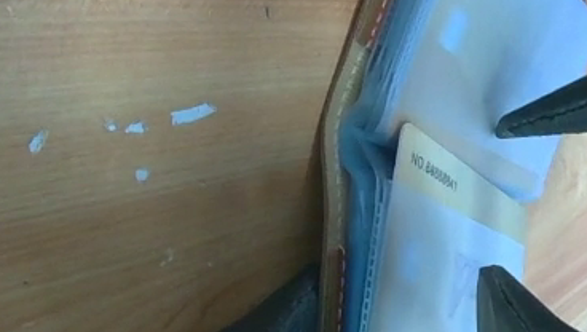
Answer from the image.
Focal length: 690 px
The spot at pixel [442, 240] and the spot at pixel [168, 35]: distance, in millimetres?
Around 82 millimetres
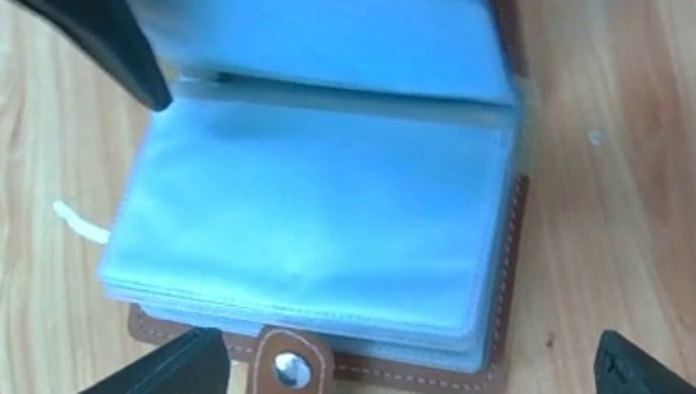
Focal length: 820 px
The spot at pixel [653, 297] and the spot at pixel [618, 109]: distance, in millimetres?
Around 48 millimetres
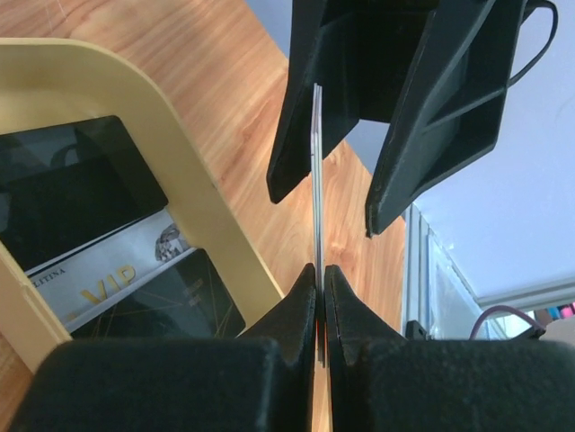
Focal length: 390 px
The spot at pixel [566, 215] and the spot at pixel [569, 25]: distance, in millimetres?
Around 275 millimetres
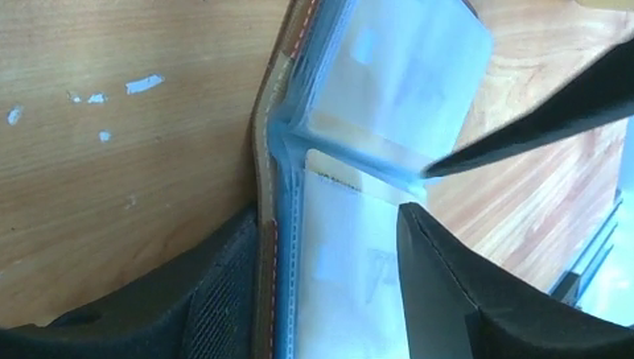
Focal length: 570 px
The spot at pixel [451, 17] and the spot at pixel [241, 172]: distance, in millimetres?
Around 90 millimetres
